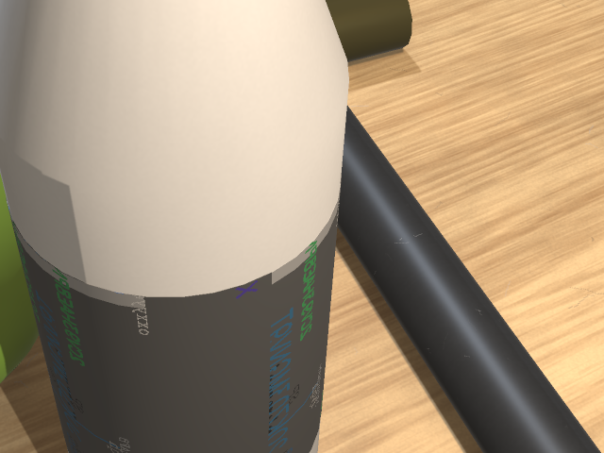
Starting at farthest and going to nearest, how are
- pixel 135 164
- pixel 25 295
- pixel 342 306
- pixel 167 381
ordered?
pixel 342 306 > pixel 25 295 > pixel 167 381 > pixel 135 164

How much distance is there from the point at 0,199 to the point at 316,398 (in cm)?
9.4

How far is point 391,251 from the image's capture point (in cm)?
30.3

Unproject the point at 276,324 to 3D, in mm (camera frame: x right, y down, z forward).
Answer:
(-5, 17, 186)

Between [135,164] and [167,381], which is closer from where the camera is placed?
[135,164]

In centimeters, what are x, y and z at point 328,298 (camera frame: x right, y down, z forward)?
(0.5, 1.4, 20.5)

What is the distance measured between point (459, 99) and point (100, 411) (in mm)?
225

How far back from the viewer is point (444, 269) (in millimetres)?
295

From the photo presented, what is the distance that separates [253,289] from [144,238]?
2.3 cm

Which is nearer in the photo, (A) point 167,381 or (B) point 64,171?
(B) point 64,171

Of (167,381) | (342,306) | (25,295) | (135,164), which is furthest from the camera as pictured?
(342,306)

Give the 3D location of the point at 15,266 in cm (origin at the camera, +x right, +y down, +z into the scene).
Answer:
(-7.0, 1.0, 25.6)

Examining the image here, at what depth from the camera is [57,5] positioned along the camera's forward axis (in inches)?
5.65

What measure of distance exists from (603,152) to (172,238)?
24.6 cm

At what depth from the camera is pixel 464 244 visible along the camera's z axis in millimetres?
336

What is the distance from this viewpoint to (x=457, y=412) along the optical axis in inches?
11.52

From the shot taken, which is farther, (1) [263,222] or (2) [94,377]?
(2) [94,377]

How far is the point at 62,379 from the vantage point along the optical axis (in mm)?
203

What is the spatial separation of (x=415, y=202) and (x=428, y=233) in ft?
0.049

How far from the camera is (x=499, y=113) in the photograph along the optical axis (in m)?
0.381

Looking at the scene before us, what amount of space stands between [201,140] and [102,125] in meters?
0.014

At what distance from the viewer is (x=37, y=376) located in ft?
0.972

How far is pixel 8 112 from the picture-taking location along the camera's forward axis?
157 millimetres
